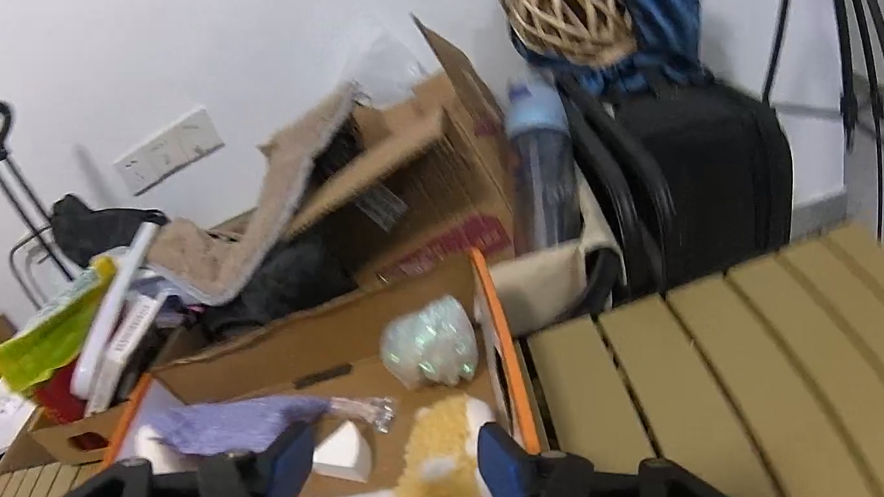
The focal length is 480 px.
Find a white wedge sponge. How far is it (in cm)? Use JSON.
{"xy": [345, 457], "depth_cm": 31.1}
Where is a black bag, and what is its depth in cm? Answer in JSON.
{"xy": [709, 177], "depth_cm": 44.5}
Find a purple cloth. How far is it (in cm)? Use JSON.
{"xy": [239, 425], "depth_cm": 33.6}
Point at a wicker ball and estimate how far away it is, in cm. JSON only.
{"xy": [567, 9], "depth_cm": 54.2}
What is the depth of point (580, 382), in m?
0.305
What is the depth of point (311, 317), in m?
0.380
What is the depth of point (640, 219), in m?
0.324
